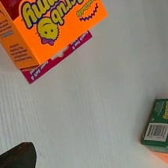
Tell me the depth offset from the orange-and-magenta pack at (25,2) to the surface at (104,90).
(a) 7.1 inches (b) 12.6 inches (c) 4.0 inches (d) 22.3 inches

(c) 4.0 inches

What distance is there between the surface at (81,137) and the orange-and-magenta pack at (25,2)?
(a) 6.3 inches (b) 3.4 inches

(a) 6.3 inches

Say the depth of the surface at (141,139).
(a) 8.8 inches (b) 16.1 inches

(b) 16.1 inches

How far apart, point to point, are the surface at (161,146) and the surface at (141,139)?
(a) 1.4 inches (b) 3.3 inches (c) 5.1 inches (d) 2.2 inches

(a) 1.4 inches

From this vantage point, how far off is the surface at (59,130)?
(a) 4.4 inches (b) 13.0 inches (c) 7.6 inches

(b) 13.0 inches

